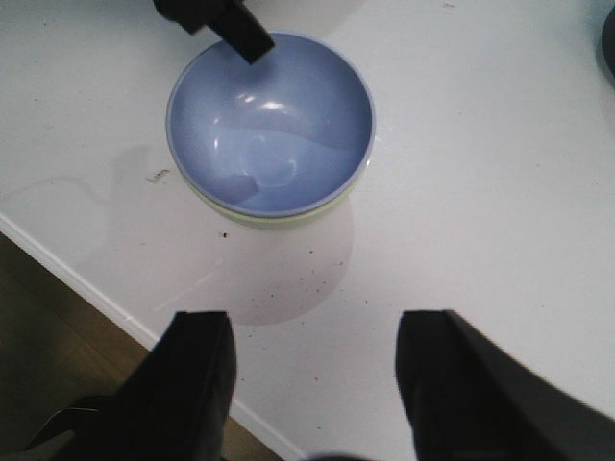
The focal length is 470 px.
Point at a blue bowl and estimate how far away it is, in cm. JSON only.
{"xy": [270, 136], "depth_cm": 36.4}
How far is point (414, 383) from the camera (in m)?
0.097
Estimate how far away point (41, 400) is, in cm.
100.2
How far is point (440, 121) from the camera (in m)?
0.396
